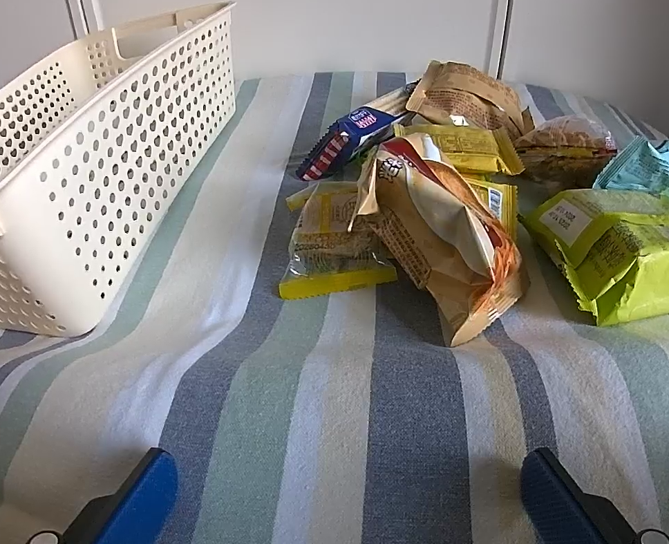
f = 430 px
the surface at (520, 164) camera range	24.9 centimeters.
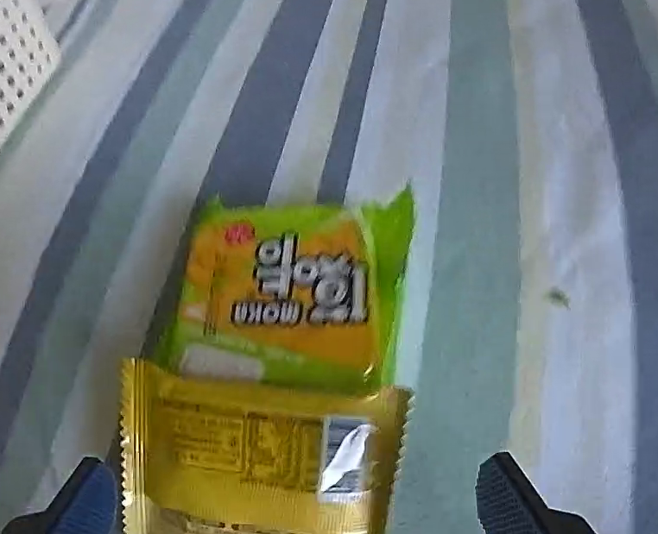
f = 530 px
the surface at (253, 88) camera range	23.5 centimeters.
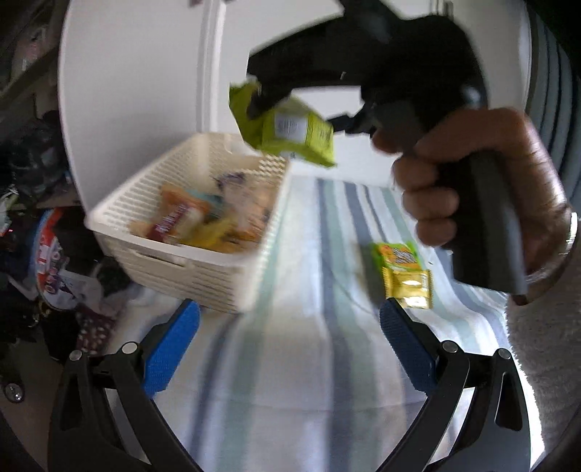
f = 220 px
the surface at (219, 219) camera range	28.1 centimeters.
